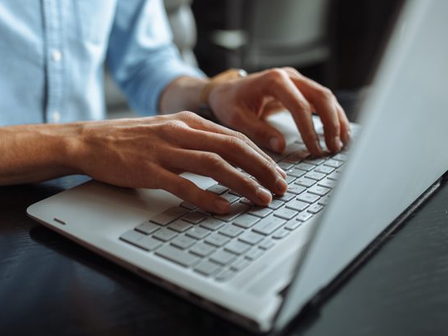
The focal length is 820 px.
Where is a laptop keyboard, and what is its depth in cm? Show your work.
Pixel: (241, 221)
Opposite edges: (148, 252), (338, 177)
Size in the image = √((338 - 148)² + (252 - 177)²) = 204 px
Actual size ≈ 16.8 cm
Depth = focal length · actual size / size in the image = 820 · 16.8 / 204 = 67.5 cm
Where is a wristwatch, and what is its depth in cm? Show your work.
Pixel: (210, 88)
Opposite edges: (198, 114), (232, 69)
Size in the image = √((232 - 198)² + (114 - 69)²) = 56 px
Actual size ≈ 7.0 cm
Depth = focal length · actual size / size in the image = 820 · 7.0 / 56 = 102.5 cm
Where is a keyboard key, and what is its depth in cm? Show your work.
Pixel: (177, 255)
Opposite edges: (158, 249), (196, 261)
Size in the image = √((196 - 158)² + (261 - 249)²) = 40 px
Actual size ≈ 3.1 cm
Depth = focal length · actual size / size in the image = 820 · 3.1 / 40 = 63.5 cm
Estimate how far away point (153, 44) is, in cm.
123.5
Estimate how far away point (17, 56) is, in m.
1.059
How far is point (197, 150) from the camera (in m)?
0.754
